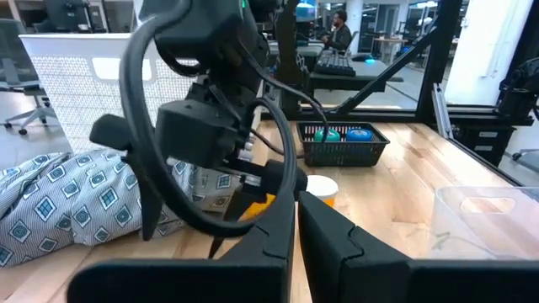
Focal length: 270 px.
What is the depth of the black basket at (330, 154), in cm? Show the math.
True span: about 14.5 cm
Opposite edges: (302, 144), (386, 144)
Span in pixels = 386 - 302 = 84 px
Distance from the camera = focal length * true span / span in pixels = 270 * 14.5 / 84 = 46.6 cm
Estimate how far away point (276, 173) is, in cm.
22.5
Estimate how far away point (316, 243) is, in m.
0.08
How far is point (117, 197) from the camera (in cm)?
31.4
